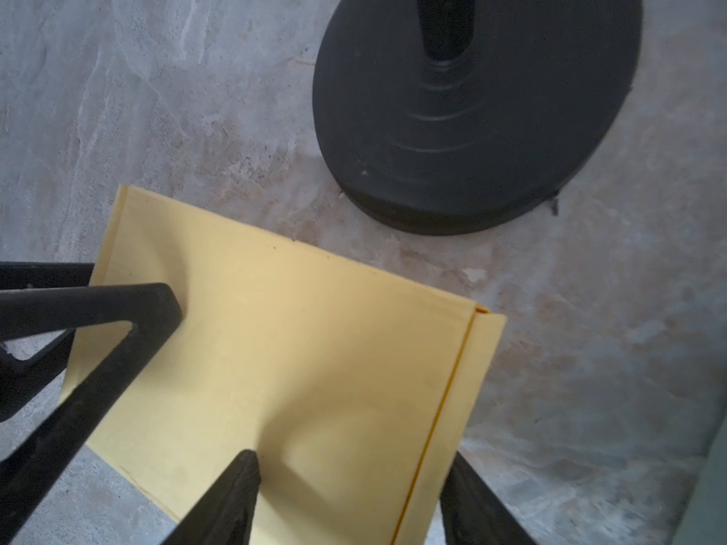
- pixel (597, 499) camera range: 10.4cm.
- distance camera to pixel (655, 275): 10.8cm.
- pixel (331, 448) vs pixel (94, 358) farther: Pixel (94, 358).
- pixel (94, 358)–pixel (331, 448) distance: 10.7cm.
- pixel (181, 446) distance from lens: 10.0cm.
